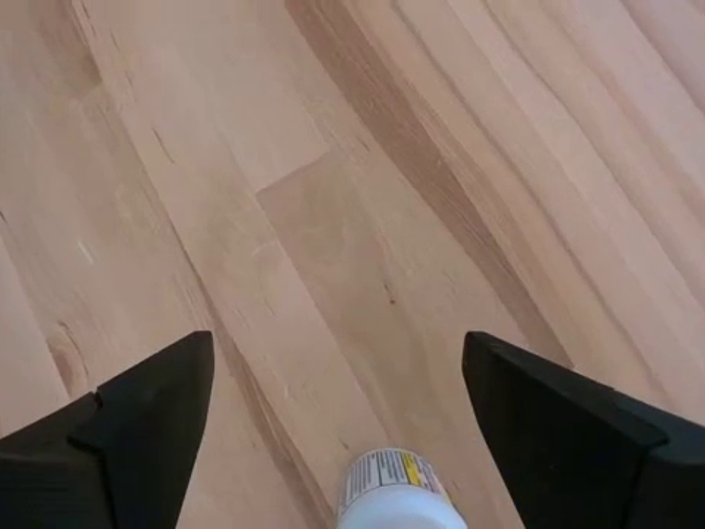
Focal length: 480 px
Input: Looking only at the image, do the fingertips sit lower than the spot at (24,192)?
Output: yes
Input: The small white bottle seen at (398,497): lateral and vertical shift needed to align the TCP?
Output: 2.4 cm right and 7.7 cm down
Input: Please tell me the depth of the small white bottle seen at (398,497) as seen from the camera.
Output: 16.4 cm
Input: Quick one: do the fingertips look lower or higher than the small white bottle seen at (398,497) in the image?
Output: higher
